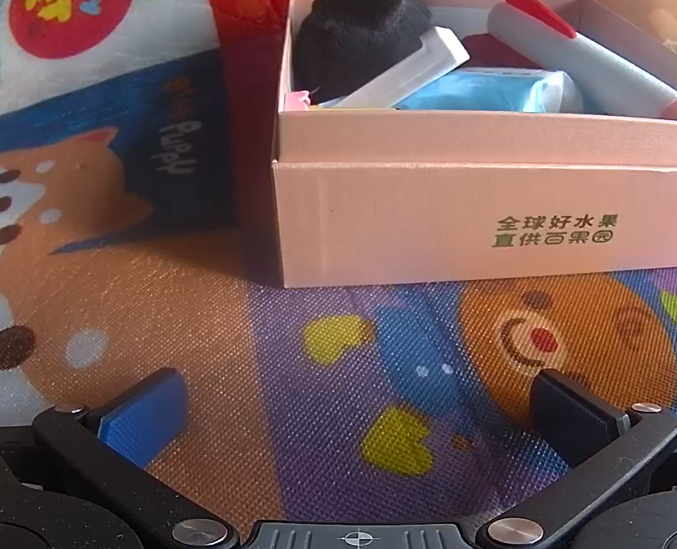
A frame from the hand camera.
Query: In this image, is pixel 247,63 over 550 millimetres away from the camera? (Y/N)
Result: N.
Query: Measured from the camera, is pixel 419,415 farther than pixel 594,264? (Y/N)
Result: N.
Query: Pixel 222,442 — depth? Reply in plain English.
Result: Approximately 144 millimetres.
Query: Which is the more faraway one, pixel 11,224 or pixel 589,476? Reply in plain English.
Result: Probably pixel 11,224.
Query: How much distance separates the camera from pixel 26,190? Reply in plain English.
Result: The camera is 251 millimetres from pixel 26,190.
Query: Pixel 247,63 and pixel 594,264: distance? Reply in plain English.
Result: It comes to 257 millimetres.
